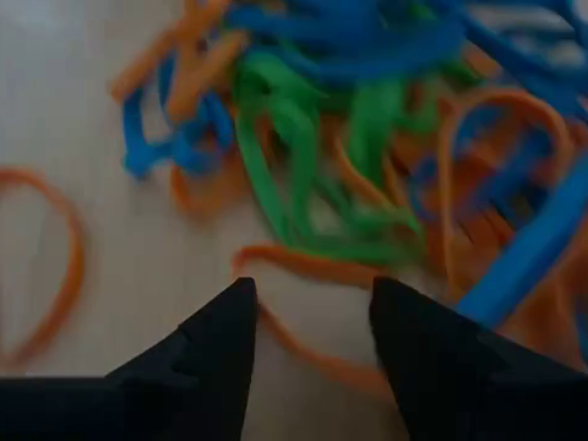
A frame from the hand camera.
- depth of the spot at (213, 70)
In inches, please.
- 4.7 in.
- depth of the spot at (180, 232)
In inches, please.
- 4.9 in.
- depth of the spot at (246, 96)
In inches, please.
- 4.8 in.
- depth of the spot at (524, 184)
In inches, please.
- 4.2 in.
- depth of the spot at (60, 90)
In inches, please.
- 6.3 in.
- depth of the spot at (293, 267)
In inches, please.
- 4.5 in.
